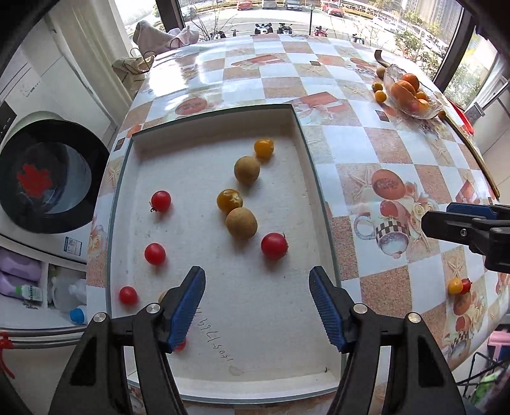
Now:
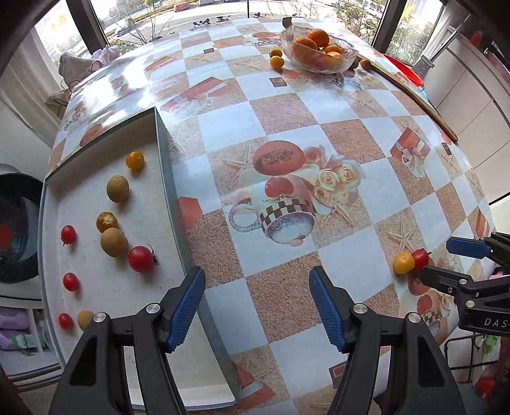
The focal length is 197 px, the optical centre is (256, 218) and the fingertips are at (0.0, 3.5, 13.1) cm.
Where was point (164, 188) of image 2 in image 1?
[313, 184]
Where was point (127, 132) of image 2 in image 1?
[253, 118]
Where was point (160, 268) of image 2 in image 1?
[287, 258]
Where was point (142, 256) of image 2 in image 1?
[279, 244]
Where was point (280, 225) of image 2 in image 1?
[388, 239]
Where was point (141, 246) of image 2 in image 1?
[278, 233]
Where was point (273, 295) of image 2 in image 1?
[376, 295]
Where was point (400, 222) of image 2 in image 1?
[455, 255]
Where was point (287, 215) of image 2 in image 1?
[392, 233]
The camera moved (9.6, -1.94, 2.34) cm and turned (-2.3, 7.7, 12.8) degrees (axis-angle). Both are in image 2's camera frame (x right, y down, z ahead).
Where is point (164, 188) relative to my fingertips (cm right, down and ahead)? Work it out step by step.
In image 1: (313, 184)
Lens distortion: too large to triangulate
Depth ~ 14.1 cm
Right of the camera ~ -7.3 cm
Down from the camera ~ -2.4 cm
From the fingertips = (right, down, depth) - fingertips = (-7.3, -2.4, 14.1) - (0.0, 3.5, 13.1) = (-7.3, -5.9, 1.0) cm
Would the fingertips close on that exact spot? no
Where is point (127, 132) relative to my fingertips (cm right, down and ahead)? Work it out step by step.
In image 1: (253, 118)
Lens distortion: too large to triangulate
Depth ~ 18.2 cm
Right of the camera ~ -15.5 cm
Down from the camera ~ -10.2 cm
From the fingertips = (right, down, depth) - fingertips = (-15.5, -10.2, 18.2) - (0.0, 3.5, 13.1) = (-15.5, -13.7, 5.1) cm
Would the fingertips close on that exact spot? no
